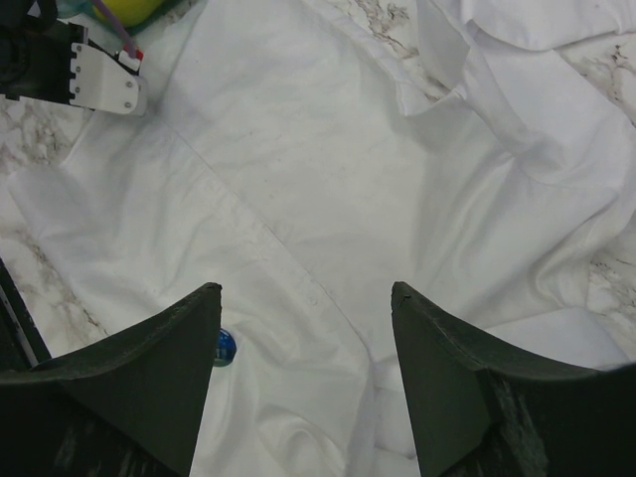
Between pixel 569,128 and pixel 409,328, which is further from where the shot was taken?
pixel 569,128
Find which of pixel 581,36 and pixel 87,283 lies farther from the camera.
pixel 87,283
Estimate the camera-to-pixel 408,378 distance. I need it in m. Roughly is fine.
0.12
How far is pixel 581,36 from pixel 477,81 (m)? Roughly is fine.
0.16
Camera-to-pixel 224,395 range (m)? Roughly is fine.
0.36
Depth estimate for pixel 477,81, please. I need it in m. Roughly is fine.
0.27
